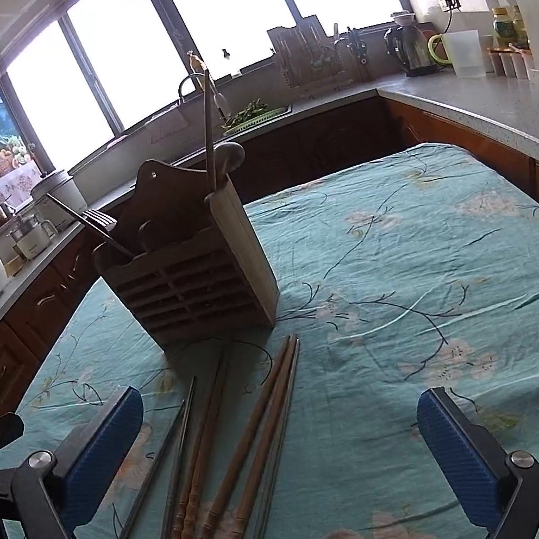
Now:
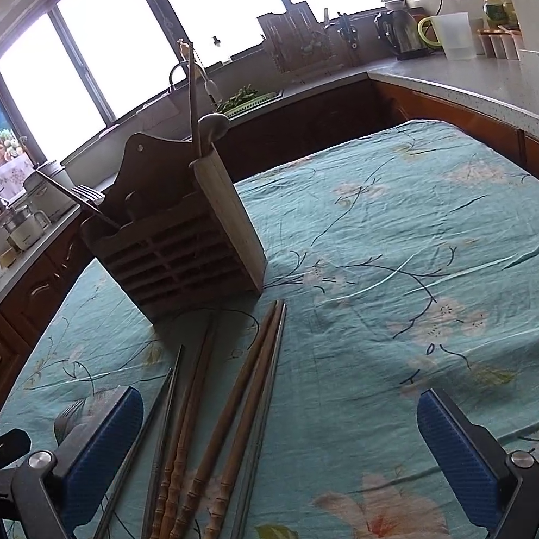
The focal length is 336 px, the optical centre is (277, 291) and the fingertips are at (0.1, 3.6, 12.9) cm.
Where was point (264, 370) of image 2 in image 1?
[278, 406]
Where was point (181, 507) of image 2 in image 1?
[196, 538]
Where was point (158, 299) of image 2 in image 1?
[170, 327]
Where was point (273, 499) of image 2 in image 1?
[286, 534]
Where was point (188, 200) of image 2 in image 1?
[202, 235]
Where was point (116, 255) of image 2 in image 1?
[128, 284]
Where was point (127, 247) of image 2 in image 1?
[141, 277]
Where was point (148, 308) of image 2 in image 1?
[160, 335]
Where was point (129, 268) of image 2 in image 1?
[142, 297]
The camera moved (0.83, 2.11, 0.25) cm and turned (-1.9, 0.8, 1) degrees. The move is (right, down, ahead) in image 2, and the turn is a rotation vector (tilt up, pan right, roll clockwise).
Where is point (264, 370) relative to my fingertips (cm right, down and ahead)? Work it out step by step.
Same point in image 1: (278, 406)
Lens distortion: too large to triangulate
Depth by eye ≈ 24.3 cm
Right of the camera = (x - centre x) × depth / focal length = (264 - 277) × 24.3 / 336 = -0.9 cm
Down from the camera = (y - centre y) × depth / focal length = (370 - 291) × 24.3 / 336 = 5.7 cm
From the fingertips = (right, down, depth) - fingertips = (-0.9, 5.7, 24.3) - (0.1, 3.6, 12.9) = (-1.0, 2.1, 11.4) cm
If I closed now, would that point be between the fingertips? no
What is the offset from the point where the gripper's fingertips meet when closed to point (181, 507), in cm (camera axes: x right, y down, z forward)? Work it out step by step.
Same point in image 1: (196, 538)
Lens distortion: large, but it has little effect on this depth
With the camera's turn undone = (196, 538) rotated by (1.9, -0.8, -1) degrees = (197, 523)
Disparity in x = 197 - 181 = 16 px
Pixels from centre = 197 - 277 = -80 px
Depth = (focal length × move right - pixels from centre × move ahead) / disparity = (336 × 0.83 - (-80) × 0.25) / 16 = (278.88 - (-20)) / 16 = 298.88 / 16 = 18.7 cm
Right of the camera ≈ -6.6 cm
Down from the camera ≈ 14.6 cm
From the fingertips = (right, down, depth) - fingertips = (-6.6, 14.6, 18.7) - (0.1, 3.6, 12.9) = (-6.7, 11.0, 5.8) cm
If I closed now, would that point be between the fingertips? no
